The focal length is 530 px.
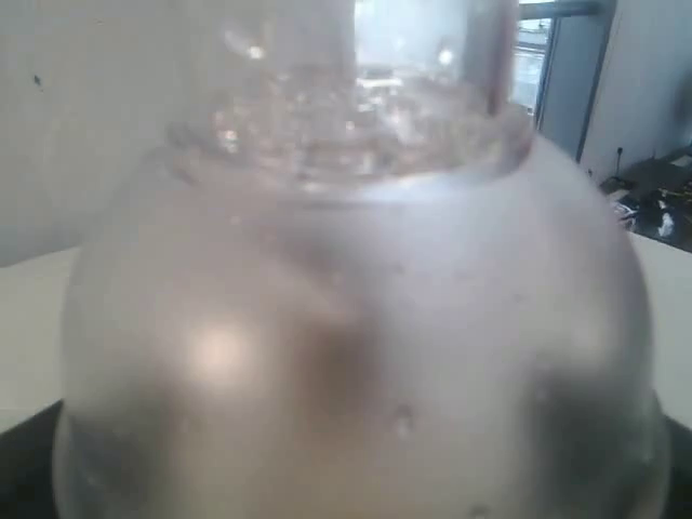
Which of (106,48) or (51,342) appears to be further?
(106,48)

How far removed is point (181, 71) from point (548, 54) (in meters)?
2.013

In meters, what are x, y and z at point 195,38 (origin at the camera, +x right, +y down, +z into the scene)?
(-0.165, -0.217, 0.590)

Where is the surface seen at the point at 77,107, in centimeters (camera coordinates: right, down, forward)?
(-26.7, -12.8, 53.7)

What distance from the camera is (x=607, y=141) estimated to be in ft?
7.869

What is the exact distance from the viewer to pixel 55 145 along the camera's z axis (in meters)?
0.536

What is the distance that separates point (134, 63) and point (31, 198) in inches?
6.77

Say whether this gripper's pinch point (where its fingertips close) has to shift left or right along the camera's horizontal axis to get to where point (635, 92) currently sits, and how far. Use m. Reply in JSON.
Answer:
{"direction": "right", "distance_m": 1.303}

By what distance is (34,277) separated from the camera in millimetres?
505

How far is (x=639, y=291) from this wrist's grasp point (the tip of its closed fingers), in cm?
46.2

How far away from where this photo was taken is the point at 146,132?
59.3cm

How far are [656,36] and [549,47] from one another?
0.560m

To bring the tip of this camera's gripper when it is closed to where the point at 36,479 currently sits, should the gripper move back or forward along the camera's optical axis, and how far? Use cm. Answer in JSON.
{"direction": "back", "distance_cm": 5.3}

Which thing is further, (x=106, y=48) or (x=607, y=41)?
(x=607, y=41)

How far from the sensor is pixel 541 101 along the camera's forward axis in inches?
91.24

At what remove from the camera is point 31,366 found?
392 mm

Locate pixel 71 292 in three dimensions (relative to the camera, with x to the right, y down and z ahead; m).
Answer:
(-0.245, 0.051, 0.483)

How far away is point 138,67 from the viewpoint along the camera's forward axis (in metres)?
0.563

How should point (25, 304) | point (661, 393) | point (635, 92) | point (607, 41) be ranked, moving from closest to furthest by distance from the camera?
1. point (661, 393)
2. point (25, 304)
3. point (607, 41)
4. point (635, 92)

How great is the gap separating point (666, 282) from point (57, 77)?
619 mm

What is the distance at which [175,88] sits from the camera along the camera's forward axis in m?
0.597

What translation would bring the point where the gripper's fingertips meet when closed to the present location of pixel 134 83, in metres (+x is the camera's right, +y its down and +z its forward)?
(-0.223, -0.192, 0.446)

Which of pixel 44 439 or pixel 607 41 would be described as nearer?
pixel 44 439

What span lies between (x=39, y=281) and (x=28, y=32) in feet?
0.743

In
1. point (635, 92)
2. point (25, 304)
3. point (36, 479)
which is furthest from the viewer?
point (635, 92)

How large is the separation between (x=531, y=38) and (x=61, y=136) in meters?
2.141

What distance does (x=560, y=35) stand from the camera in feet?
7.200
